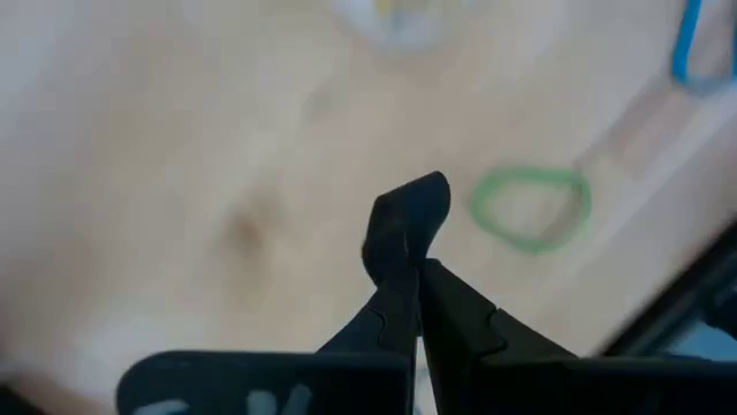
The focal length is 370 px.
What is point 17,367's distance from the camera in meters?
0.248

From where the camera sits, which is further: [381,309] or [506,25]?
[506,25]

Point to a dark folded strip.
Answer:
[405, 219]

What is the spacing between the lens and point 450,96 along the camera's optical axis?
8.29 inches

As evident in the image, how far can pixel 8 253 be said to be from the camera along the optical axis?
23.6cm

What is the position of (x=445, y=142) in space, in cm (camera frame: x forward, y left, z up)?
(21.5, -4.2, 4.0)

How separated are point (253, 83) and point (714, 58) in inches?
10.06

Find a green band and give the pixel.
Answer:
[532,208]

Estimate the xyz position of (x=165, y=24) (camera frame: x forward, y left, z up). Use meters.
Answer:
(0.210, 0.118, 0.106)

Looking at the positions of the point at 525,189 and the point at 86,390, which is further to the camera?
the point at 86,390

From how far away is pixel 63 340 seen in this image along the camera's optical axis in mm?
244

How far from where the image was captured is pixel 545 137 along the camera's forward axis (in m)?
0.212

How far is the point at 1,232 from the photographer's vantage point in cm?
23.4

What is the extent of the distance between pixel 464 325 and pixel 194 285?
213 millimetres

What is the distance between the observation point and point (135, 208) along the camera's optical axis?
22.8cm

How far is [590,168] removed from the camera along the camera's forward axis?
0.214 m

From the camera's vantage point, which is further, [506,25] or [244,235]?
[244,235]

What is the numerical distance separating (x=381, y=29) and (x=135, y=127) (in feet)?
0.510

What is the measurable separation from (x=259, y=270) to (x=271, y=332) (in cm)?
4.2
